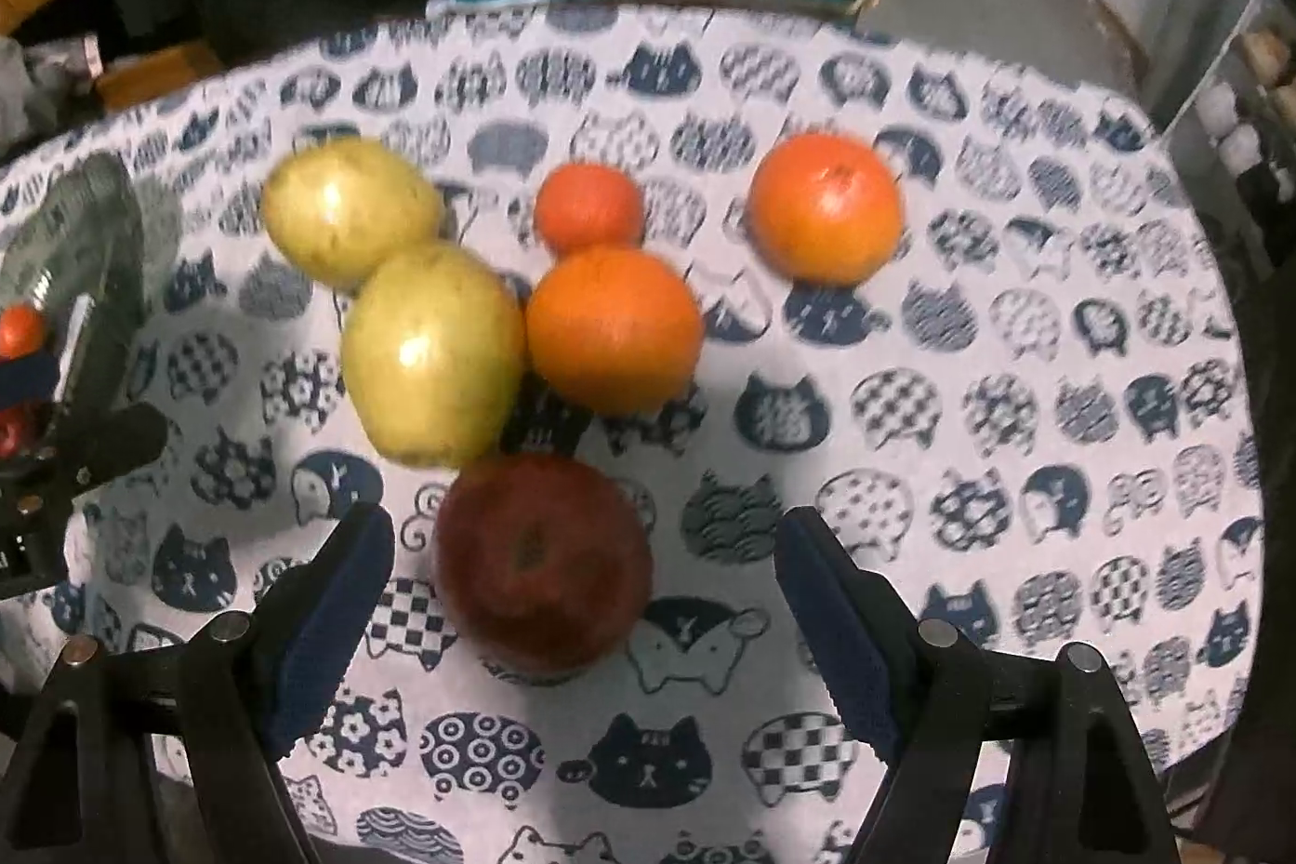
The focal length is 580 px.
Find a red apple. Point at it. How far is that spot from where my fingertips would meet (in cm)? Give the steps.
Where the fingertips would meet: at (585, 522), depth ≈ 12.9 cm
Red apple: at (540, 544), depth ≈ 14.8 cm
Forward = object depth - fingertip depth = 14.8 - 12.9 = 1.9 cm
Right of the fingertips ≈ -1.2 cm
Down from the fingertips ≈ 1.2 cm
Distance = √(forward² + right² + down²) = √(1.9² + (-1.2)² + 1.2²) = 2.5 cm
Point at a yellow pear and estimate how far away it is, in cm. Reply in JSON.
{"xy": [431, 335], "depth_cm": 16.9}
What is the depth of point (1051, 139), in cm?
23.2
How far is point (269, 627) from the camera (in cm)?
7.2
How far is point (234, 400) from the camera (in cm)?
21.8
